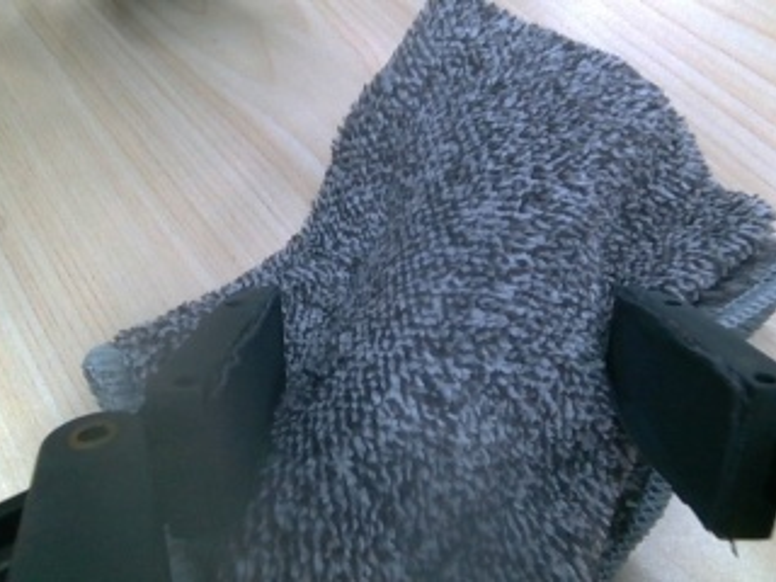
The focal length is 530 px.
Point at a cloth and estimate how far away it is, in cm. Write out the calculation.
Location: (517, 183)
Opposite edges: (313, 209), (646, 531)
Size in the image = sqrt((646 - 313)**2 + (531 - 209)**2) = 463 px
True size ~ 8.7 cm
Depth = focal length * true size / size in the image = 530 * 8.7 / 463 = 10.0 cm
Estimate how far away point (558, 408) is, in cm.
7.8
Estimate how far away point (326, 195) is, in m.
0.115
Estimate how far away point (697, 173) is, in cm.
10.3
